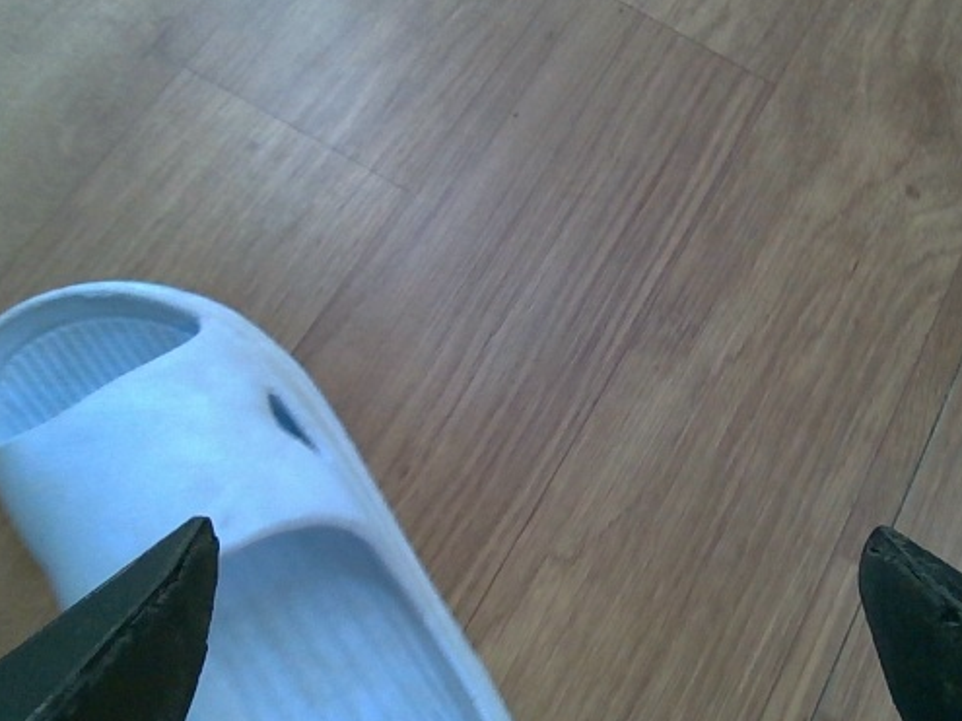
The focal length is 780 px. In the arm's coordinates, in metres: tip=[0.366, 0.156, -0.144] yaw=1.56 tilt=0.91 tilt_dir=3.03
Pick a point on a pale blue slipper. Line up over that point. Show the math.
Pale blue slipper: at (168, 461)
Where the gripper would land: (430, 623)
Gap right in the image ≈ -0.080 m
Gap up in the image ≈ 0.040 m
Image right, in the arm's axes = (cos(yaw), sin(yaw)) = (cos(1.56), sin(1.56)) = (0.011, 1.000)
Image up, in the arm's axes = (-sin(yaw), cos(yaw)) = (-1.000, 0.011)
Move = gap right × image right + gap up × image up = -0.080 × (0.011, 1.000) + 0.040 × (-1.000, 0.011) = (-0.041, -0.080) m
Target = tip + move = (0.366, 0.156) + (-0.041, -0.080) = (0.325, 0.076) m
Distance to move = √((-0.041)² + (-0.080)²) = 0.090 m
Lined up already (within 0.02 m)? 0.090 ≥ 0.02, so no
